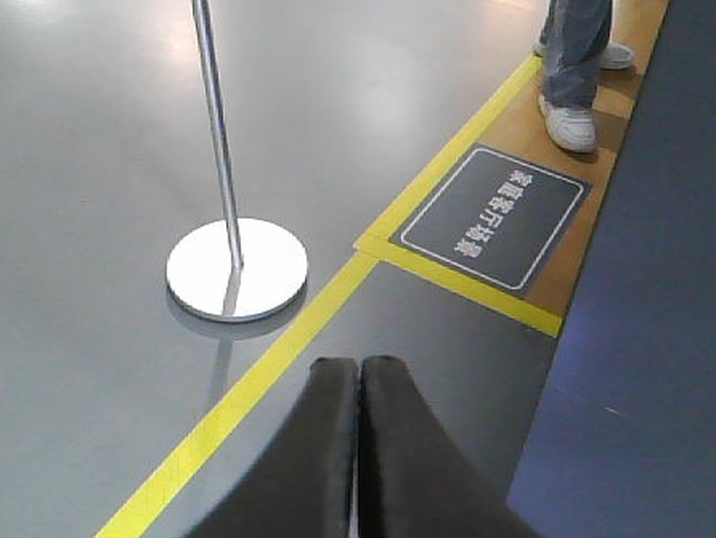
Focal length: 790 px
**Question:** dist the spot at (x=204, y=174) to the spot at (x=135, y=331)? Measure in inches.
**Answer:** 19.1 inches.

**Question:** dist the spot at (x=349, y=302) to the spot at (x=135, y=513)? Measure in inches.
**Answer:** 21.2 inches.

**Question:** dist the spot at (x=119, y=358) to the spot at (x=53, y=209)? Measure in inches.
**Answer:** 18.5 inches.

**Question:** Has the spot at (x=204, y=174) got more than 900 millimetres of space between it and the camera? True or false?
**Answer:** True.

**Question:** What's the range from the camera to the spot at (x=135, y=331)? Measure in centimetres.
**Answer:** 148.4 centimetres.

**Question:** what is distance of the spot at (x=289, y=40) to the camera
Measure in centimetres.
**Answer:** 231.3 centimetres.

